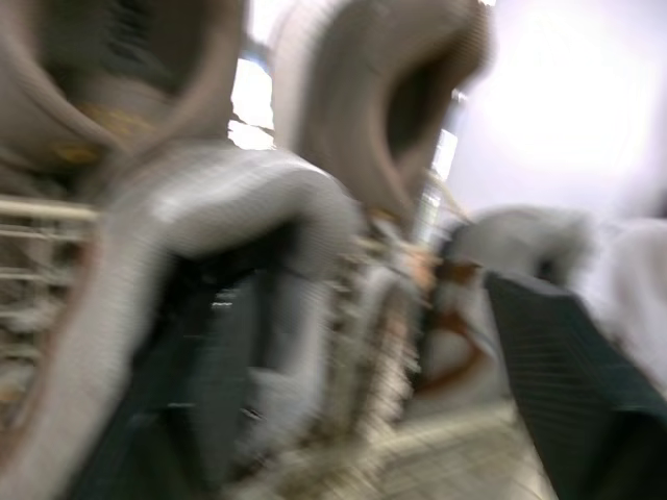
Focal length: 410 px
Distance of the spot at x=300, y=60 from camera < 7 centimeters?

No

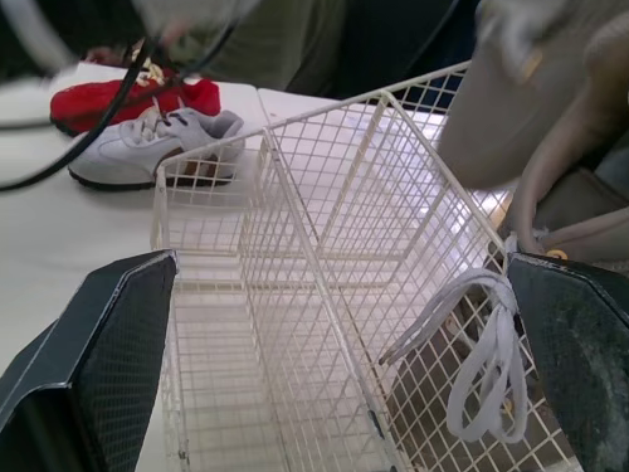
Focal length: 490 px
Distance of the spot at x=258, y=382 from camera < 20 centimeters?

No

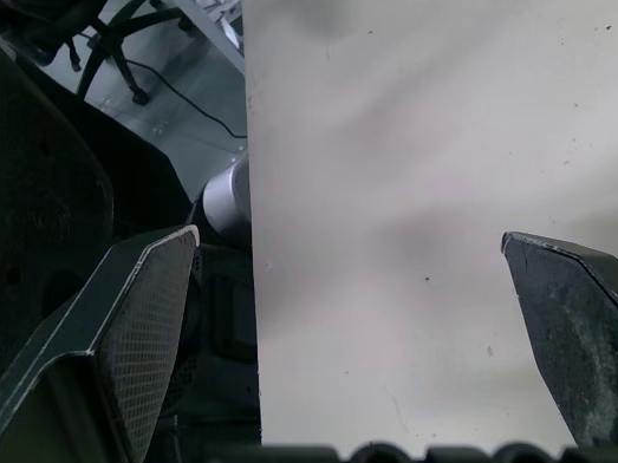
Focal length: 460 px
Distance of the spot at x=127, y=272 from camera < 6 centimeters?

No

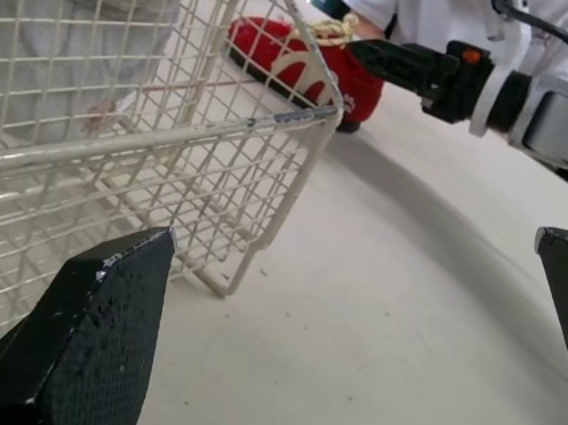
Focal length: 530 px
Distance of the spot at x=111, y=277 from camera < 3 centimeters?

No

